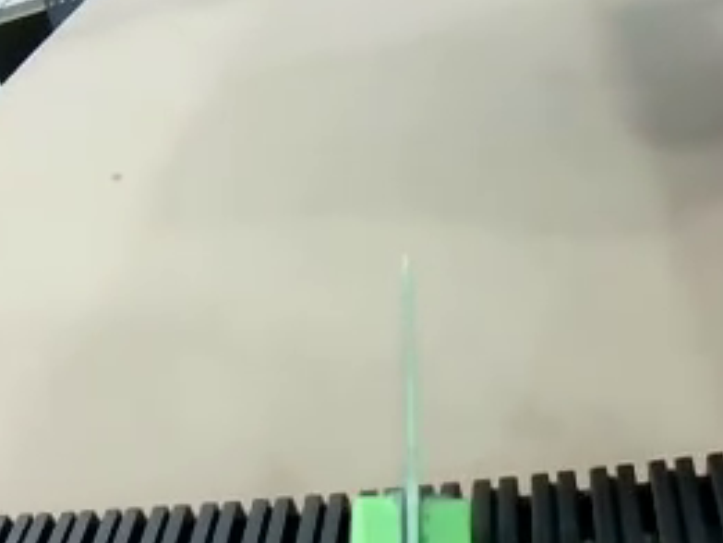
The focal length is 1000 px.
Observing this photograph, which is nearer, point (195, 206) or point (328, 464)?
point (328, 464)

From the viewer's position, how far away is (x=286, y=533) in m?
0.271

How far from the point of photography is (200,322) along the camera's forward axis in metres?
0.412

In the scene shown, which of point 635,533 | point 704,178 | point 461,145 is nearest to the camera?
point 635,533

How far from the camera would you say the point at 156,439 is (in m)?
0.354

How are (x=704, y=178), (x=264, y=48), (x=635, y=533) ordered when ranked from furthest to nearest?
(x=264, y=48) → (x=704, y=178) → (x=635, y=533)

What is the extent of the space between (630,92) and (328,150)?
0.532 feet

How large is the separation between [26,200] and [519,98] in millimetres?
294

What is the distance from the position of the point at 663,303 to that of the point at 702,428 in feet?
0.226

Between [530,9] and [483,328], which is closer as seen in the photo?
[483,328]

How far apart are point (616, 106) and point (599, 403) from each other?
0.225 m

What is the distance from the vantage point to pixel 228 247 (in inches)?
18.22

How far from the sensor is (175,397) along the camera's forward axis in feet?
1.220

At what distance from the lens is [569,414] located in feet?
1.024

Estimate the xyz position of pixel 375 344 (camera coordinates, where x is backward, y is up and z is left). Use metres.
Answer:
(-0.370, -0.027, -0.005)

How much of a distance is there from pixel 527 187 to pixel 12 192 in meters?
0.328

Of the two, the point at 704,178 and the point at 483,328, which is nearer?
the point at 483,328

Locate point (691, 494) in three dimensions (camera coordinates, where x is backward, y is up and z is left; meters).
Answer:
(-0.245, -0.058, -0.085)

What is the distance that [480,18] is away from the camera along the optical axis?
65.2 centimetres

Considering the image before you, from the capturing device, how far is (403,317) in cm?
37.9

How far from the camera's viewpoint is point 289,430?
0.339 meters

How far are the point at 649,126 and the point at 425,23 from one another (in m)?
0.241

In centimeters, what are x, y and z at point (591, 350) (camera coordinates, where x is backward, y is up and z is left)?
(-33.5, -2.7, -7.9)
